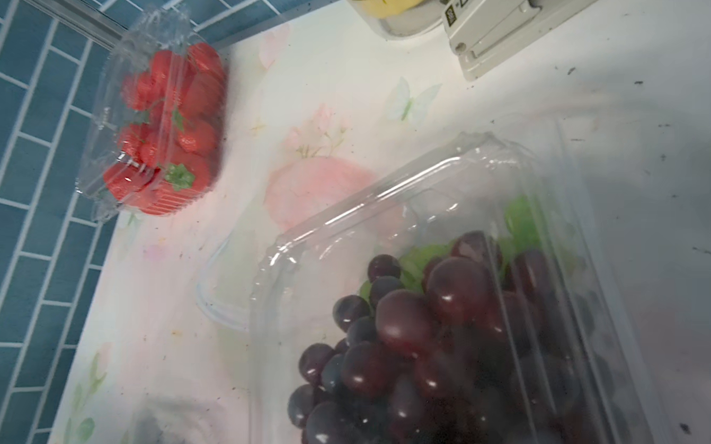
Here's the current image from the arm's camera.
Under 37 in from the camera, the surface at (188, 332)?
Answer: Yes
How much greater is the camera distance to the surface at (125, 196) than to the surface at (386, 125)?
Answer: 5.0 in
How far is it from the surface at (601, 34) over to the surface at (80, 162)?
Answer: 27.5 in
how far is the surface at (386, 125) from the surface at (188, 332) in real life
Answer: 10.9 in
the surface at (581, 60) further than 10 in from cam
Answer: No
